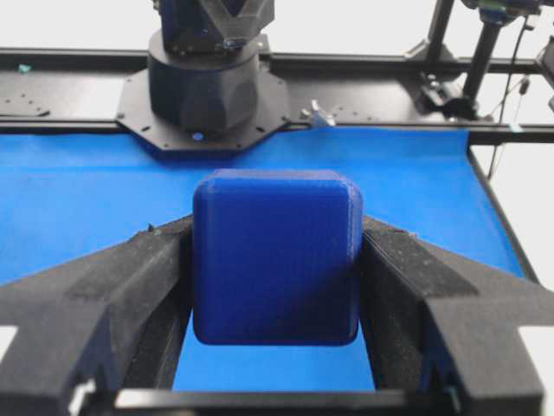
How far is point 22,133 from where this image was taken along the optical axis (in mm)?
620

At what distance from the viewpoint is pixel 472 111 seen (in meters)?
0.72

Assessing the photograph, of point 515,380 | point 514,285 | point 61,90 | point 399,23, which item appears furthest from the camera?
point 399,23

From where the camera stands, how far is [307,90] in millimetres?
731

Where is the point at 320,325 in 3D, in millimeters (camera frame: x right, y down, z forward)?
(13, 30, 135)

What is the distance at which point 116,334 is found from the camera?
0.10m

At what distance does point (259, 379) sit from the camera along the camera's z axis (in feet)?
1.39

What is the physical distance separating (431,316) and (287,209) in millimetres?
49

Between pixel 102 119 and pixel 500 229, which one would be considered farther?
pixel 102 119

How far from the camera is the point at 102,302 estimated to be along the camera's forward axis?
94 mm

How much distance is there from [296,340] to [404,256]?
0.119 ft

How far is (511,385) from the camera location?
0.07 meters

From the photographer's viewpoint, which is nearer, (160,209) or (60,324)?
(60,324)

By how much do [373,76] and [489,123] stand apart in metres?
0.18

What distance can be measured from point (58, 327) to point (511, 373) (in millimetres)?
69

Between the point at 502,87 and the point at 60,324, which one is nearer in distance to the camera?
the point at 60,324

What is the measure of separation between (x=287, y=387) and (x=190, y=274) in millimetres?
296

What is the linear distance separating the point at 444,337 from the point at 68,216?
501 millimetres

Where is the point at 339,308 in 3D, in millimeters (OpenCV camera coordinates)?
(17, 25, 134)

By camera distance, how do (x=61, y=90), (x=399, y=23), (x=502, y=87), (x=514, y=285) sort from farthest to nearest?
(x=399, y=23), (x=502, y=87), (x=61, y=90), (x=514, y=285)

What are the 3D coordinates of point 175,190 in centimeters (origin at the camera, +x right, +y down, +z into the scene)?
(-9.6, -1.5, 57.1)

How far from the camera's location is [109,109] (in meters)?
0.67

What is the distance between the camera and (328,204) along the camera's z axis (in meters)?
0.13
